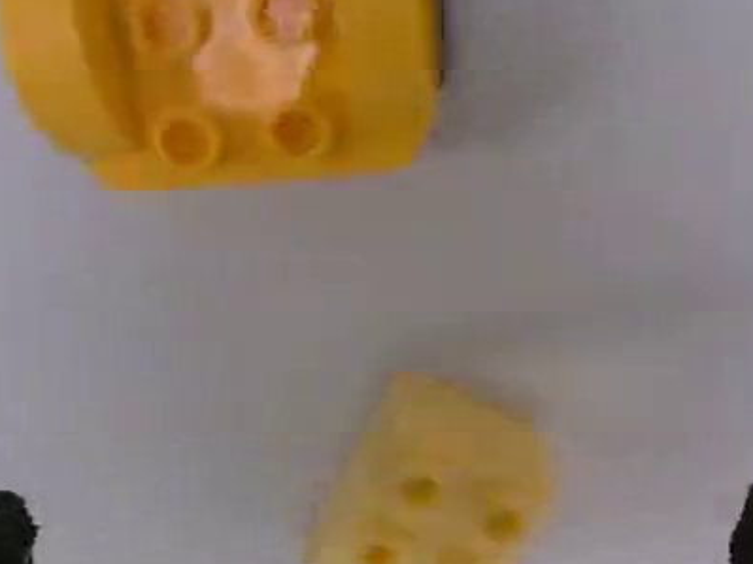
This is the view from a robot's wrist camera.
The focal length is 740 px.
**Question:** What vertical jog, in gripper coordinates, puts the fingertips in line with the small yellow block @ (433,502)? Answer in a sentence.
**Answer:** The TCP, moving up or down in gripper coordinates to center on the small yellow block @ (433,502), needs to go 24 millimetres down.

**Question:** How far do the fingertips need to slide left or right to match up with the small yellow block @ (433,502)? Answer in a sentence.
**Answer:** I need to move sideways to line up with the small yellow block @ (433,502), and the move is 8 millimetres to the right.

